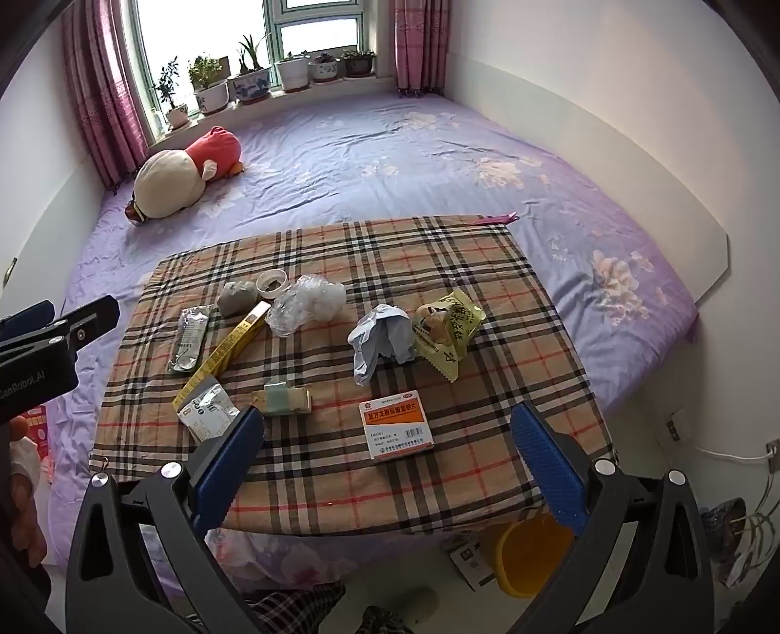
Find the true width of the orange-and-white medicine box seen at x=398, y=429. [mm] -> Just about 50 mm.
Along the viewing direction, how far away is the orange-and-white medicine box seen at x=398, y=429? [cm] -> About 22.3 cm.
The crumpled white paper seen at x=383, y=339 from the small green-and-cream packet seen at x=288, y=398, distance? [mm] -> About 96 mm, straight-line.
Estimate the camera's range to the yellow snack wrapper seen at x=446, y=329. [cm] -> Estimated at 24.8 cm.
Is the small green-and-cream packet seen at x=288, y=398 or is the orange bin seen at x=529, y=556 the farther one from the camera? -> I think the orange bin.
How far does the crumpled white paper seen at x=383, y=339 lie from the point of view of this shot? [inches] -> Around 10.3 in.
